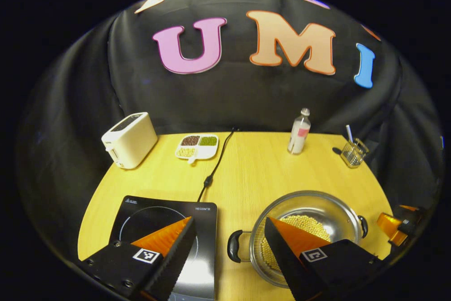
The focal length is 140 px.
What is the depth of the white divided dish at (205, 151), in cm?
56.3
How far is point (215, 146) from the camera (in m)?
0.542
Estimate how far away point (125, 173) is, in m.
0.452
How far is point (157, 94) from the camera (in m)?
0.540
